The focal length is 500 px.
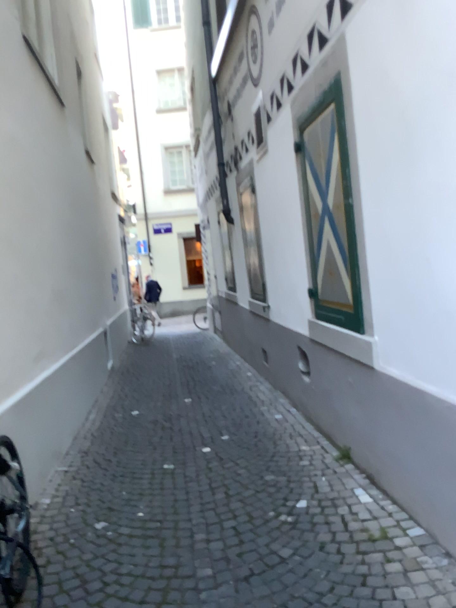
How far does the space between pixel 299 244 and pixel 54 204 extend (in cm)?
232

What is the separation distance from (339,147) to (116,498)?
8.39ft

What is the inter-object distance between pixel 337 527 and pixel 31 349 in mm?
2294

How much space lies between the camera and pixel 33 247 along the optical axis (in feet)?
12.6

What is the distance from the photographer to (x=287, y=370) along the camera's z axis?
493 cm

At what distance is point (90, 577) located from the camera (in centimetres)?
235

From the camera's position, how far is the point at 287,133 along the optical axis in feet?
13.1

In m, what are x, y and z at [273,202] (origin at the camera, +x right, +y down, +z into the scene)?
(0.44, -0.91, 4.78)

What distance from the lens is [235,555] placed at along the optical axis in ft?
8.02

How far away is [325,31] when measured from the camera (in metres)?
2.93

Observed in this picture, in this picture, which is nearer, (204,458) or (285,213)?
(204,458)

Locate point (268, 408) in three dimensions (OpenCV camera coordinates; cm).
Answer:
(40, 107, 486)

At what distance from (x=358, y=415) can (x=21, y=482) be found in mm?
2047

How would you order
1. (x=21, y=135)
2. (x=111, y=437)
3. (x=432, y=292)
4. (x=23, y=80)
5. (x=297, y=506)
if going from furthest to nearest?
(x=111, y=437)
(x=23, y=80)
(x=21, y=135)
(x=297, y=506)
(x=432, y=292)

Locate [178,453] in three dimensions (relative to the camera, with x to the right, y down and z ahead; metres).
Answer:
(-0.38, 1.21, 3.91)

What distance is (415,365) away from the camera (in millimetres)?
2387

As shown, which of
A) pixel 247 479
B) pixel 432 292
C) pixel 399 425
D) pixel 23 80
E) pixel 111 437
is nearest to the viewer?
pixel 432 292

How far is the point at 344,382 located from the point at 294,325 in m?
1.01

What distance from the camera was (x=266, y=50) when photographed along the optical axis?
442 centimetres

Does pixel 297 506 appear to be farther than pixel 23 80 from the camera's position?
No

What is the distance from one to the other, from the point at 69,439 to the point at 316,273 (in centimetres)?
244

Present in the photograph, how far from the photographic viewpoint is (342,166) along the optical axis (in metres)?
2.99

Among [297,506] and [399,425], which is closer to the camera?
[399,425]
